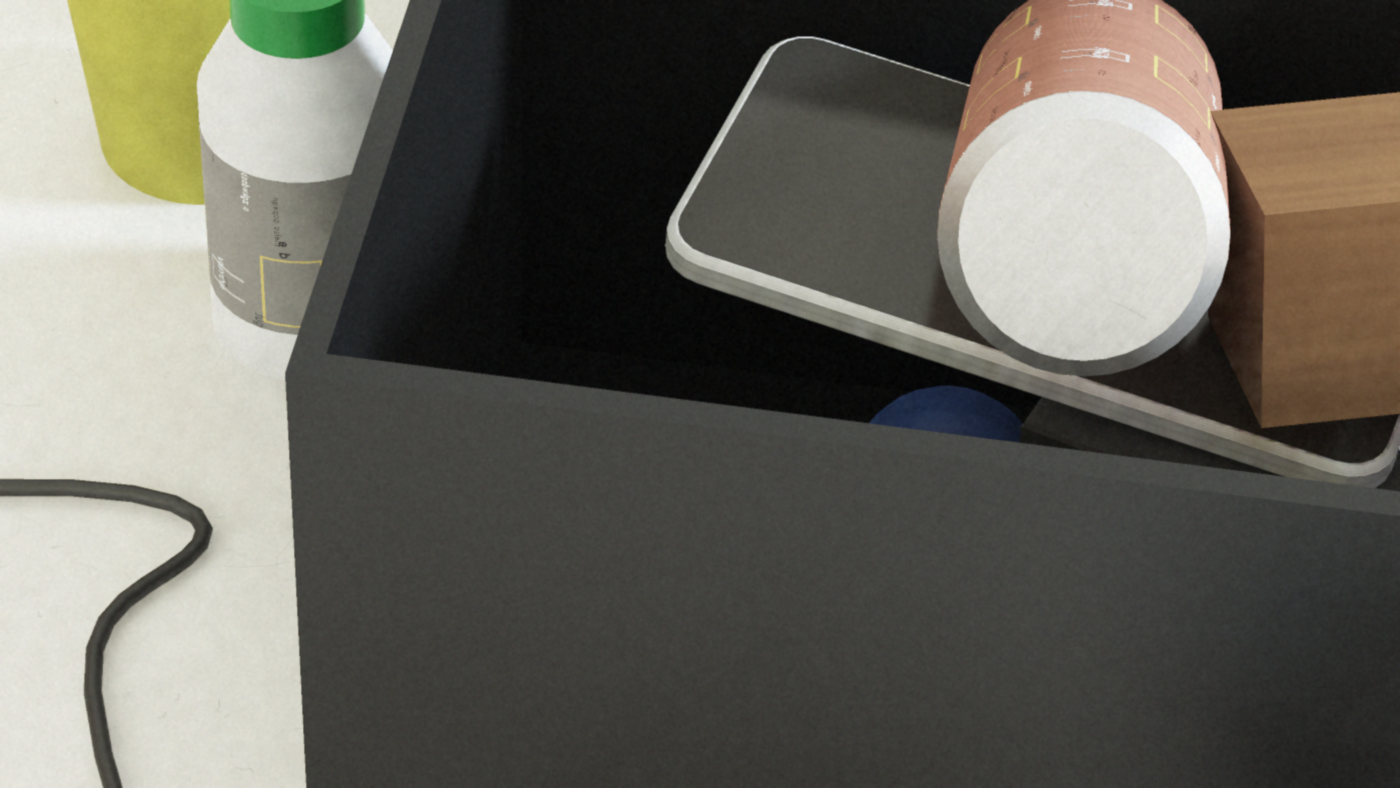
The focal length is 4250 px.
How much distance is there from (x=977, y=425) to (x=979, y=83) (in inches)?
4.14

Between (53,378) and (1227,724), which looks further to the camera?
(53,378)

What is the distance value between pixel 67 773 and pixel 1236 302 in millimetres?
270

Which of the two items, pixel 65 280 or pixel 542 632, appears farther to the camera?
pixel 65 280

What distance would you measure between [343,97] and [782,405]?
127mm

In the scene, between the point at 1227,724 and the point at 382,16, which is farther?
the point at 382,16

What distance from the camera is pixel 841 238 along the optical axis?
2.790 feet

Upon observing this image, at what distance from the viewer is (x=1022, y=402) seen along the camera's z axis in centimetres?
98.5

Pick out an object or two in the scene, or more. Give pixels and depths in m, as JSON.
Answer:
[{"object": "can", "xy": [1087, 186], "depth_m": 0.767}]

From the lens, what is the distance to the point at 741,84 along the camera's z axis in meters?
0.933

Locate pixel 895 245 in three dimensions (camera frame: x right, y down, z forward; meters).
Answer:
(0.039, -0.030, 0.850)

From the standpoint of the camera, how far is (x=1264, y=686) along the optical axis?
758 mm

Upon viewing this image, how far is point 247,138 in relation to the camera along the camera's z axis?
941mm

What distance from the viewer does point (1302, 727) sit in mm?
763

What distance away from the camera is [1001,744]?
0.779 meters

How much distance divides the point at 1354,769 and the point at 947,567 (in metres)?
0.086

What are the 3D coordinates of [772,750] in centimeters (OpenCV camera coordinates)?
(1.3, 6.6, 78.9)

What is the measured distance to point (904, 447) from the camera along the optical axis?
0.733m
